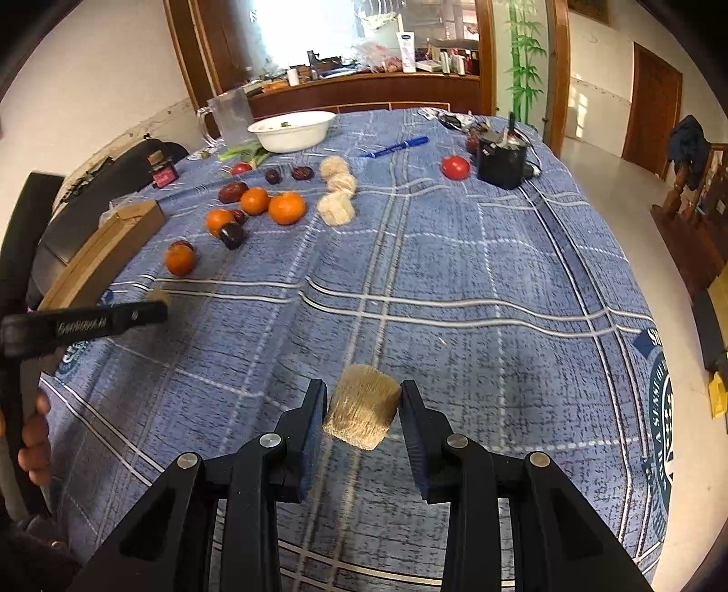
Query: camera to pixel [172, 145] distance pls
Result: 106.5 centimetres
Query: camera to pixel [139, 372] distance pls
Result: 17.4 centimetres
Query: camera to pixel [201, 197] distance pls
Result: 36.4 centimetres
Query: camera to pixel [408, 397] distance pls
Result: 10.1 centimetres
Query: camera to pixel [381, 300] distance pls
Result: 18.4 centimetres
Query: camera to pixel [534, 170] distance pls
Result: 24.8 centimetres
